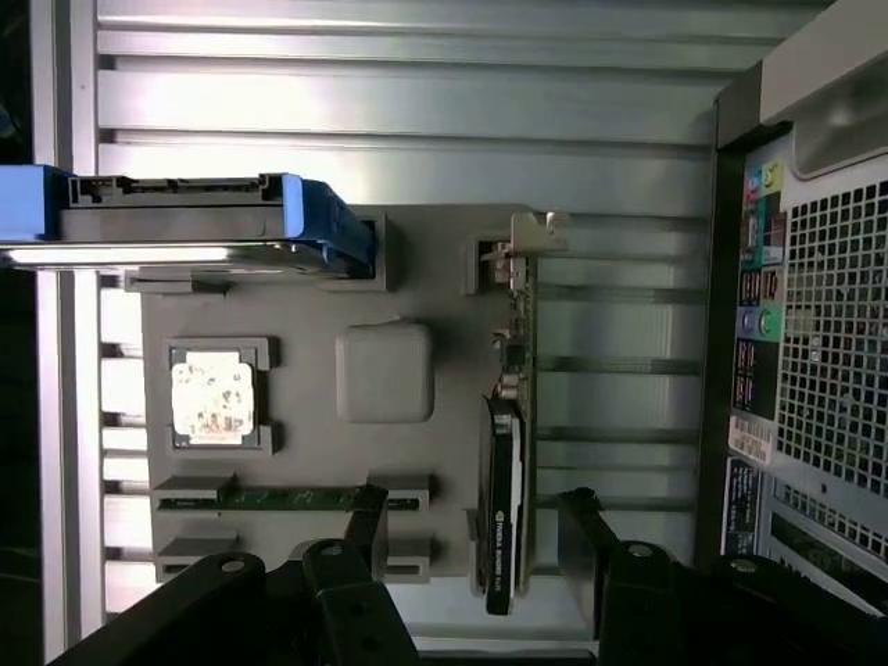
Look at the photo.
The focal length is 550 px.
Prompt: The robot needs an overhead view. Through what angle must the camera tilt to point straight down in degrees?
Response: 3

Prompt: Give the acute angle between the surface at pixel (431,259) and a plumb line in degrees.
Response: 89

